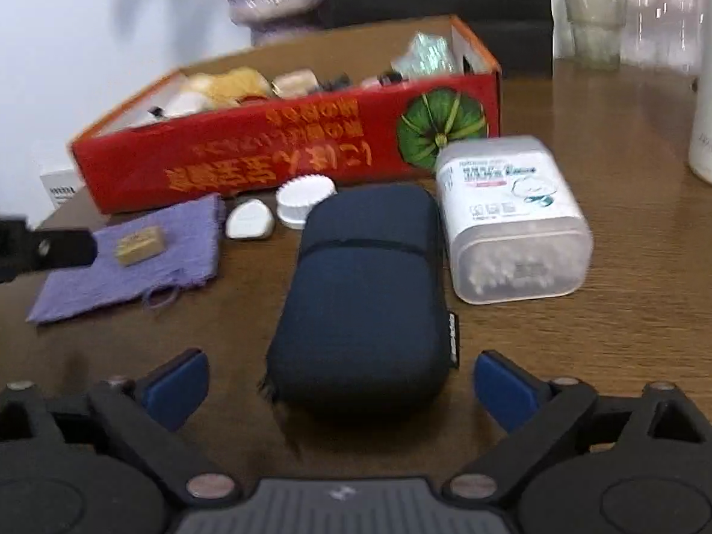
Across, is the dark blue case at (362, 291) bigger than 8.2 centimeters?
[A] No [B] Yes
[A] No
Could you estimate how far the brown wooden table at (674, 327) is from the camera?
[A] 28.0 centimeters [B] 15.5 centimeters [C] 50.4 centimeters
[B] 15.5 centimeters
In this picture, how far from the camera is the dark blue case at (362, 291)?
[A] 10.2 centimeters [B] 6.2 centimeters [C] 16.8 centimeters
[C] 16.8 centimeters
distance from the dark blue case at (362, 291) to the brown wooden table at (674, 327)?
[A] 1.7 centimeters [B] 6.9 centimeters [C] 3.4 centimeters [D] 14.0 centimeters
[D] 14.0 centimeters
